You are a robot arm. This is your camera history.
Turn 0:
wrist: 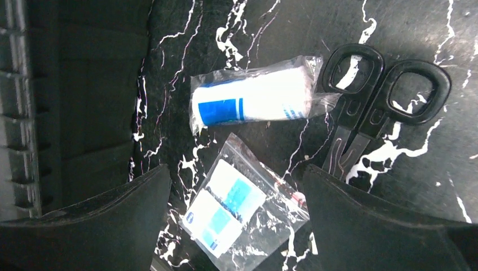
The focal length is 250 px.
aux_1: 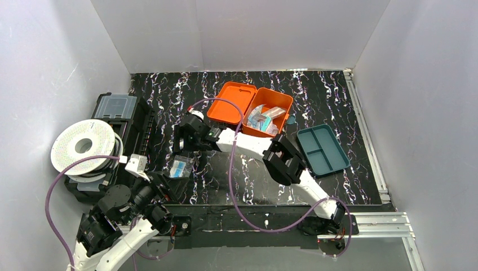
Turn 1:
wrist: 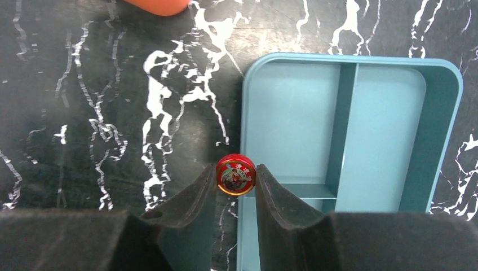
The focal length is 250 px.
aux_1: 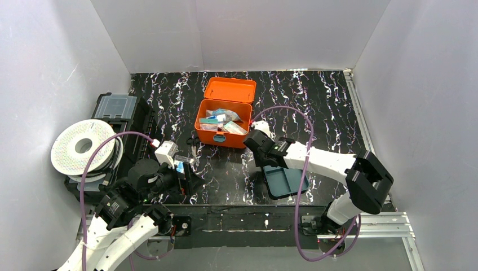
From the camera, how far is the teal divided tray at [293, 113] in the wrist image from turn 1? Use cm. Estimated at 19.9 cm.
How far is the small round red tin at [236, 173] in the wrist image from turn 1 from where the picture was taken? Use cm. Depth: 14.2 cm.
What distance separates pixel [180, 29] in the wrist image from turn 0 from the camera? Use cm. Roughly 21.1 cm.
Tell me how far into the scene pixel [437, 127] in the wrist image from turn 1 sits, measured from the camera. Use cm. Looks like 18.5 cm.
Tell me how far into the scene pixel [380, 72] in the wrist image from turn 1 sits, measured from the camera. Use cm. Roughly 19.2 cm from the viewpoint.
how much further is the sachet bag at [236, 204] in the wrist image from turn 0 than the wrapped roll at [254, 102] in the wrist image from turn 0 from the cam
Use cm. My estimate is 6.0 cm.
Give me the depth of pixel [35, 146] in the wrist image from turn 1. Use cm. 19.9 cm or so.
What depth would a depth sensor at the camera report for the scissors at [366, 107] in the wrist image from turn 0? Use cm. The scissors at [366, 107] in the wrist image from turn 0 sits about 14.2 cm away.
